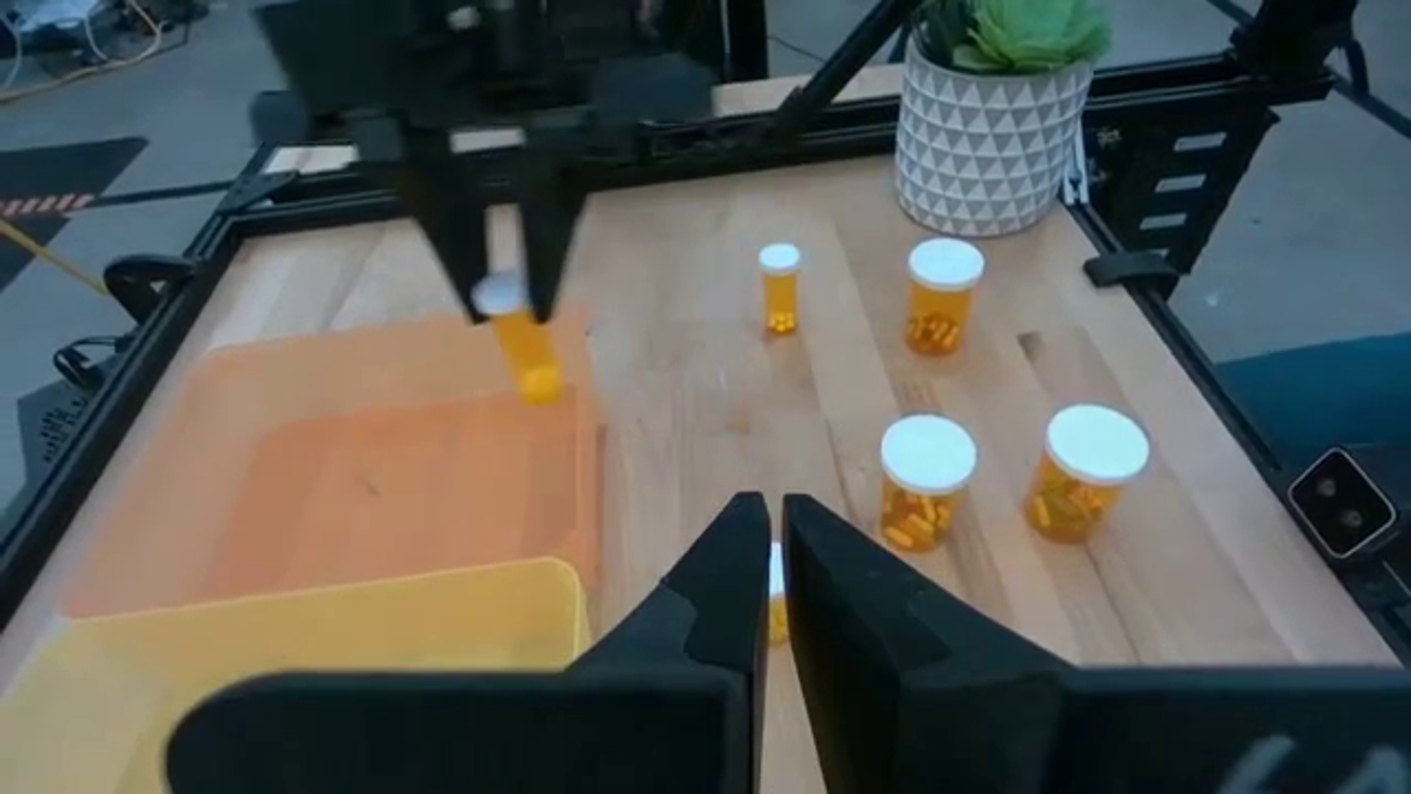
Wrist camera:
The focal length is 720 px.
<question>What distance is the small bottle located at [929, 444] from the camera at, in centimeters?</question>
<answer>34.7 centimeters</answer>
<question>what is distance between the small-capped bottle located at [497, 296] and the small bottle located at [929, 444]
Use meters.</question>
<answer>0.211 meters</answer>
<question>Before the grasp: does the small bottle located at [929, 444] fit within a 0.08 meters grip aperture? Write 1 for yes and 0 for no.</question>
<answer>1</answer>
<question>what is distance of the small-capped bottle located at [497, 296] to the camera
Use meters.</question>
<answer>0.295 meters</answer>
